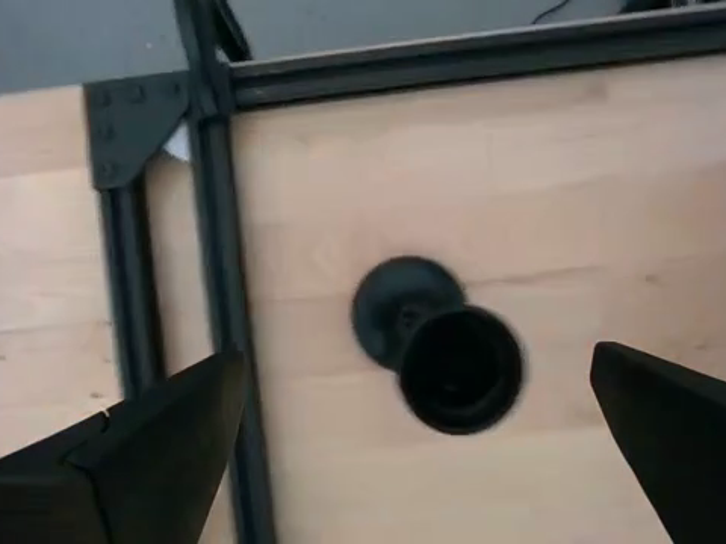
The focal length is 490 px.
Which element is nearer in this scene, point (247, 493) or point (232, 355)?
point (232, 355)

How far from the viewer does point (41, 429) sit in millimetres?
289

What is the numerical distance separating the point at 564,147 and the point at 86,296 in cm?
29.0

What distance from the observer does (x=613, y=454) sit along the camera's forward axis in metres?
0.279

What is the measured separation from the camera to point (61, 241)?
0.938ft

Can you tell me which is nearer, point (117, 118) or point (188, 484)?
point (188, 484)

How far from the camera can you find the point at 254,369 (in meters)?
0.285

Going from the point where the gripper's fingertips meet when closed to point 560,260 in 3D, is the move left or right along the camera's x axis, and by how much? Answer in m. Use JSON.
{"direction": "right", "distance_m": 0.102}

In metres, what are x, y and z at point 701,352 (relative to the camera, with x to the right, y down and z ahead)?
(0.194, 0.047, 0.276)

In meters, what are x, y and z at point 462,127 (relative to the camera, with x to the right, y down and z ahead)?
(0.057, -0.084, 0.283)

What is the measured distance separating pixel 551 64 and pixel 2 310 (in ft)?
1.150

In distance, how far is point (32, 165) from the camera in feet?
0.946

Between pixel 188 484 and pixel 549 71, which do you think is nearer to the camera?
pixel 188 484

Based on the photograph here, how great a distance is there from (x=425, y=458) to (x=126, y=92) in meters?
0.269

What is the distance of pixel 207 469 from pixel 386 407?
20.7 cm

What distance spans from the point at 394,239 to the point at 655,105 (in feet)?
0.553

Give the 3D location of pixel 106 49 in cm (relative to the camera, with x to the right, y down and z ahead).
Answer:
(-46.6, -40.5, 89.3)

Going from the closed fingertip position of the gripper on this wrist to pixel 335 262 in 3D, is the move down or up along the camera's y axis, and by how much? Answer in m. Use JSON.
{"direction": "up", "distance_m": 0.026}

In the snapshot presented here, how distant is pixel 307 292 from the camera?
0.288 m

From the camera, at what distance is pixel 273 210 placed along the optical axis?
0.289 metres

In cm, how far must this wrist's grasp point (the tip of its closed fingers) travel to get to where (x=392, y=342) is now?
16.8

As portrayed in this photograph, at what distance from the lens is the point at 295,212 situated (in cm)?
28.8

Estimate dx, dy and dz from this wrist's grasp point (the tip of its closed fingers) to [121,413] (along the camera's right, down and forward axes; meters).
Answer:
(-0.048, 0.001, -0.035)

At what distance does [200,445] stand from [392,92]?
9.64 inches

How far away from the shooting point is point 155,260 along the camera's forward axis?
11.43 inches
